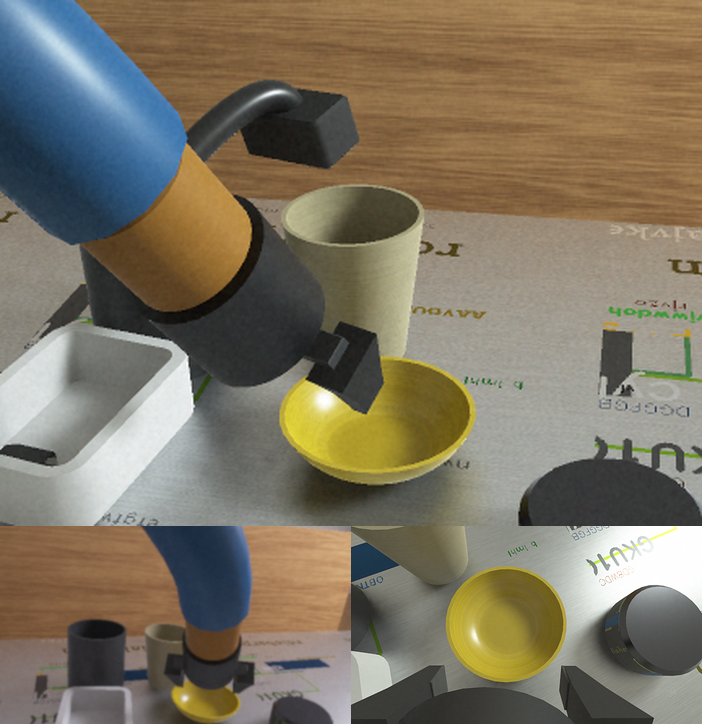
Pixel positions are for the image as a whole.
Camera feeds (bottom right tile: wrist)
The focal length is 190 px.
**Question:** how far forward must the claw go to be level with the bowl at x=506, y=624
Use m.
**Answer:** 0.088 m

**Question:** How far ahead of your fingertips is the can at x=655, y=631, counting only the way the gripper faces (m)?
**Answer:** 0.062 m

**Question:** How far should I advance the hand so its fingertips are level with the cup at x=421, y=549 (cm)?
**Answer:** 5.0 cm

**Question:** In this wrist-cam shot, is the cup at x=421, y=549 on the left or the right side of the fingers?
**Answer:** Left

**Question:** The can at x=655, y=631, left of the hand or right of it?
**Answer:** Right

